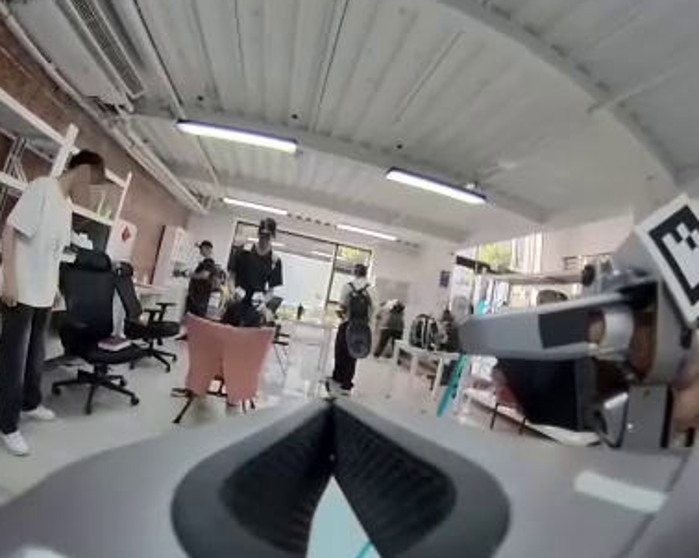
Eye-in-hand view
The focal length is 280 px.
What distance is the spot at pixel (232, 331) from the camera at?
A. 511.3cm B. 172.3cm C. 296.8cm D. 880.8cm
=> B. 172.3cm
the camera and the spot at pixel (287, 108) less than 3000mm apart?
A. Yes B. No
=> A. Yes
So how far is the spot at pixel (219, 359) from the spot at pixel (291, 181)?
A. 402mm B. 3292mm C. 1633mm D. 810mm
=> B. 3292mm
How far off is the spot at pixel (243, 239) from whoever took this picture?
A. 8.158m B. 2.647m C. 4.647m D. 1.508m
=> C. 4.647m
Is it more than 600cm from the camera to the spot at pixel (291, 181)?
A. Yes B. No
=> B. No
